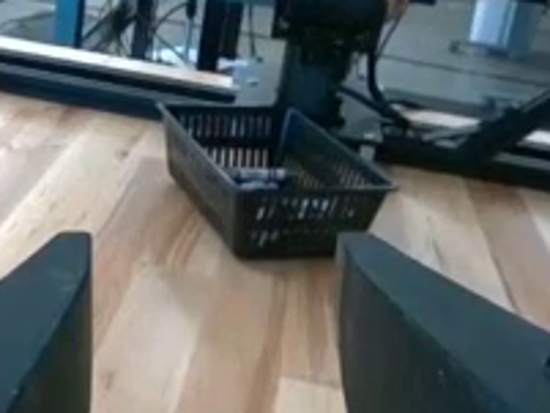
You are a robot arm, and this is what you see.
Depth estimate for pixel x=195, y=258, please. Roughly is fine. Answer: 55 centimetres
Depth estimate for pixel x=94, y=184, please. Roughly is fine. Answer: 62 centimetres
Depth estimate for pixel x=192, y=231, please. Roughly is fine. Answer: 58 centimetres
